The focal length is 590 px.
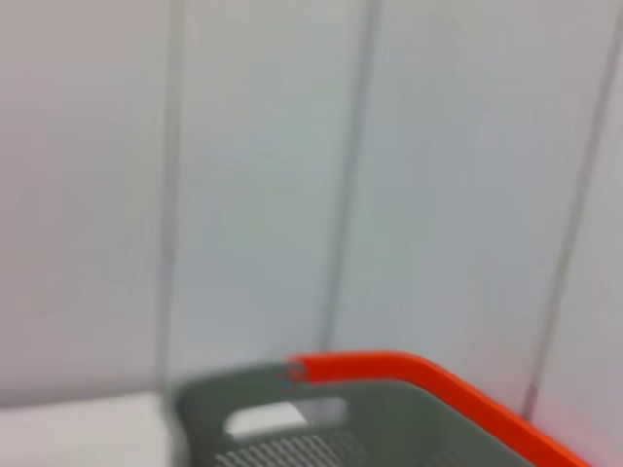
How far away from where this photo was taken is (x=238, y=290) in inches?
30.96

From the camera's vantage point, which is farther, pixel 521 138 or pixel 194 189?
pixel 194 189

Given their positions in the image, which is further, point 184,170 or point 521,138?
point 184,170

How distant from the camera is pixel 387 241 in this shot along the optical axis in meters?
0.74

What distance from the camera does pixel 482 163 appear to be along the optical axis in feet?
1.87

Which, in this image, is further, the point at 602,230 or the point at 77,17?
the point at 77,17

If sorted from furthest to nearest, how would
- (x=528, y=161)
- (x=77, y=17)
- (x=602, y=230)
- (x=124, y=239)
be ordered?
(x=124, y=239) > (x=77, y=17) > (x=528, y=161) > (x=602, y=230)

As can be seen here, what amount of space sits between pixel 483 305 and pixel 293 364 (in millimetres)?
197

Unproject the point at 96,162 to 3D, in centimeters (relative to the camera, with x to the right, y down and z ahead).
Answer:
(-24.5, -8.3, 66.1)

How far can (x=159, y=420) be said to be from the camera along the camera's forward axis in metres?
0.72

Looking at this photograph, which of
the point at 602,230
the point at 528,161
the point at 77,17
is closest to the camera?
the point at 602,230

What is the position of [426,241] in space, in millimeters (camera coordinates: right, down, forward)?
(122, 5, 655)

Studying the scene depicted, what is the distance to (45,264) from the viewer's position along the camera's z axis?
0.67 metres

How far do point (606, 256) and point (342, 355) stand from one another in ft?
0.76

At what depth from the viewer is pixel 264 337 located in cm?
82.5

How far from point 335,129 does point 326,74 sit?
70 mm

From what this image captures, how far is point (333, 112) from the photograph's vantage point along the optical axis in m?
0.75

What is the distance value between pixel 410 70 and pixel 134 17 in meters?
0.30

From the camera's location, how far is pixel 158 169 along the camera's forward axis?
0.69 metres

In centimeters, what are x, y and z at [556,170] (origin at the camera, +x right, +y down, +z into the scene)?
(19.8, -5.5, 49.1)

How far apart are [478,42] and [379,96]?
0.17 metres

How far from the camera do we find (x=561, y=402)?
48.2 centimetres

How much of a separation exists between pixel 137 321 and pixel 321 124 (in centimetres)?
34.1
